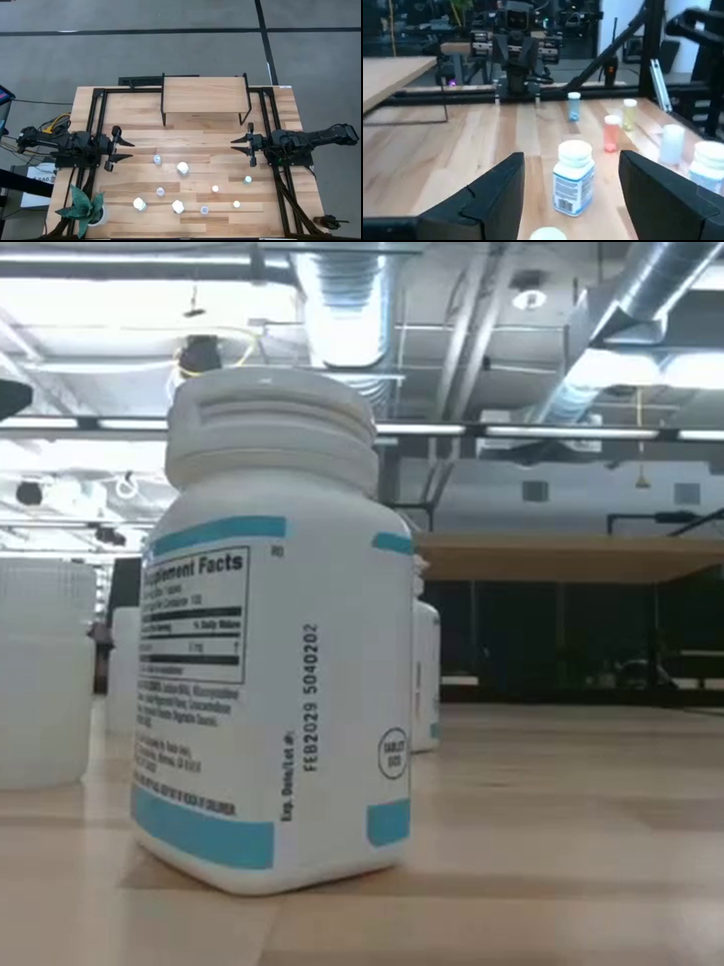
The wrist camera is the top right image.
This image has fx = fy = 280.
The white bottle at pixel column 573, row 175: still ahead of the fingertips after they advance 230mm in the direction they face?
No

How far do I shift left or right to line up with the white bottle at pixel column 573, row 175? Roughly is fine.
Approximately 0.02m right.

